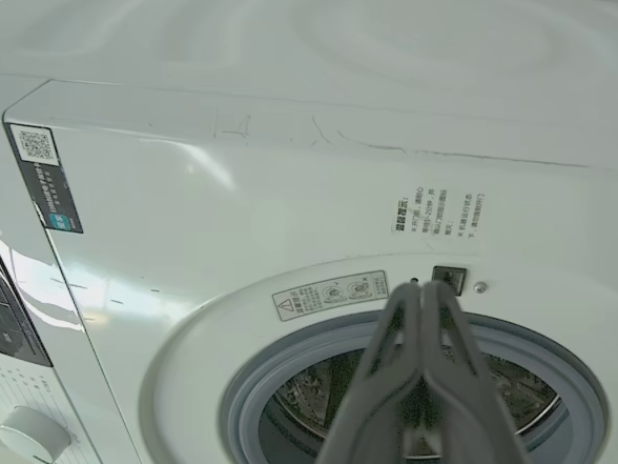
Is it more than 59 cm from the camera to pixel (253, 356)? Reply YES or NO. NO
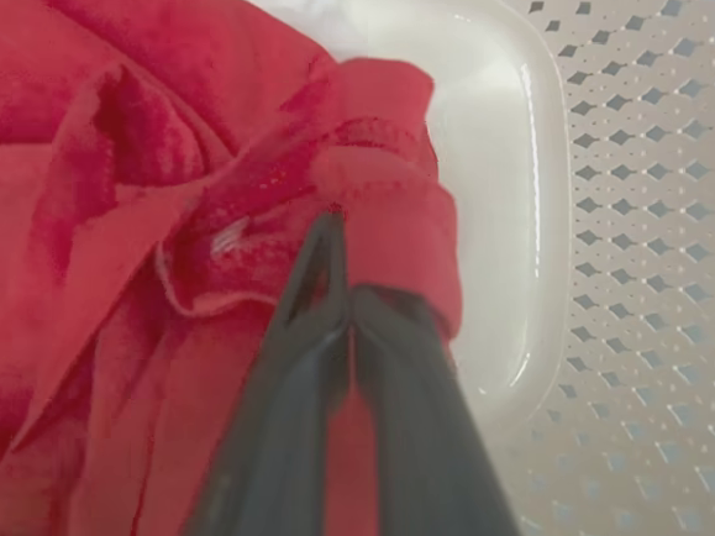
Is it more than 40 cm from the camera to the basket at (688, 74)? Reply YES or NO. NO
